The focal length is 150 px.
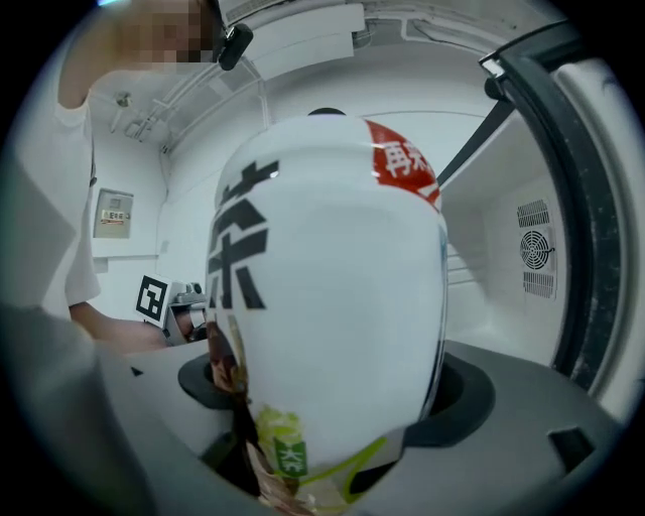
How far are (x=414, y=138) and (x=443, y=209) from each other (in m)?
0.934

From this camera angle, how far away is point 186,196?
1.335 metres

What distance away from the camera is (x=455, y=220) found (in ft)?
1.146

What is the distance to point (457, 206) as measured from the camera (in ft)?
1.093

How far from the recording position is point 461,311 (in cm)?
34.7

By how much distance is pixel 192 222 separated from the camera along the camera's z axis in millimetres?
1293

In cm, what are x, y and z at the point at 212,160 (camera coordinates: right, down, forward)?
(-118.0, -102.7, 124.0)

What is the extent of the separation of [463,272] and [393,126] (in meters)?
1.164

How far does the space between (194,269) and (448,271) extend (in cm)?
193.5

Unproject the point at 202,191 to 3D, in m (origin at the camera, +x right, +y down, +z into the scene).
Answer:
(-1.266, -0.684, 1.269)

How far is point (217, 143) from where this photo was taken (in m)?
1.222

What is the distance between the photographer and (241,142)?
1.147 m

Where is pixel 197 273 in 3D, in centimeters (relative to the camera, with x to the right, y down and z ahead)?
(-128.3, 16.4, 128.3)

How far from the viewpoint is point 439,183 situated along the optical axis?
0.806ft

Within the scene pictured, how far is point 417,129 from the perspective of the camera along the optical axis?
83.0 cm
